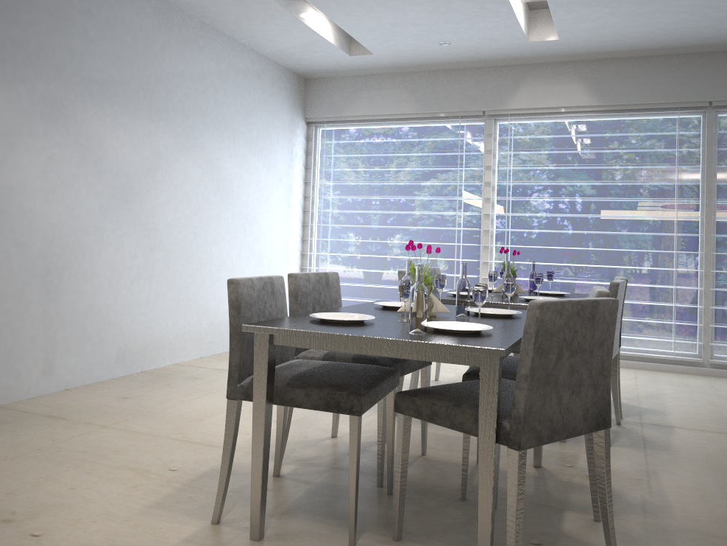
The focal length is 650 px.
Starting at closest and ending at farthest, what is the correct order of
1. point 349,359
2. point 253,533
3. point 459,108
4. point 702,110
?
point 253,533
point 349,359
point 702,110
point 459,108

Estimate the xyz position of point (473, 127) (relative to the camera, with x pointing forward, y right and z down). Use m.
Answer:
(5.81, 1.00, -1.31)

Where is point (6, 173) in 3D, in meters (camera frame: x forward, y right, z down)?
(3.31, -1.83, -0.51)

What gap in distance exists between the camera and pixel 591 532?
84.3 inches

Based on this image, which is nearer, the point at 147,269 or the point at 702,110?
the point at 147,269

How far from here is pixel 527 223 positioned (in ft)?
18.6

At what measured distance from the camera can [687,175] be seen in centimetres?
517

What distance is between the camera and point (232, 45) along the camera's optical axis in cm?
507

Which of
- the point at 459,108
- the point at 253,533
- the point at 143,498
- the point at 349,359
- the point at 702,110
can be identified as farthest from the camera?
the point at 459,108

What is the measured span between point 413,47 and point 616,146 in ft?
6.20

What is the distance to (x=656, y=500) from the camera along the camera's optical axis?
2.43 meters

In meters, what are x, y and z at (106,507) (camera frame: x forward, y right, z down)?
(2.20, -0.84, 0.76)

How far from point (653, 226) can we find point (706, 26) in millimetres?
1605

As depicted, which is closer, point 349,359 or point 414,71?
point 349,359

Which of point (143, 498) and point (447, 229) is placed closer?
point (143, 498)

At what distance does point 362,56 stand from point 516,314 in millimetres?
3615

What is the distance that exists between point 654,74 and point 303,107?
3.14m

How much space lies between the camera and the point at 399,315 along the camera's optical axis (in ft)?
7.81

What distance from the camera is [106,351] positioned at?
406 centimetres

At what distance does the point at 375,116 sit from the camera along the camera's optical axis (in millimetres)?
6028

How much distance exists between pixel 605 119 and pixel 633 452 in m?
3.28

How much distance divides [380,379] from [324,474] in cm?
61

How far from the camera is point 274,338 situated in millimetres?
1963
